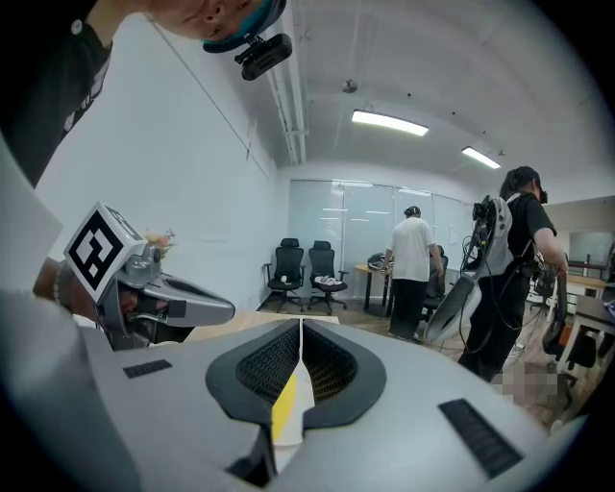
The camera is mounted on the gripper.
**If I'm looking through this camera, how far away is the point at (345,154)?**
245 cm

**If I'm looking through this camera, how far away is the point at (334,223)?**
255 cm

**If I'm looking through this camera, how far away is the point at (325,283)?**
212 cm

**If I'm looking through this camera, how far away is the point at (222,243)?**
113 cm

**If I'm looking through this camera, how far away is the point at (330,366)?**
8 cm

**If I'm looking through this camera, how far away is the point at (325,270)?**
238 cm

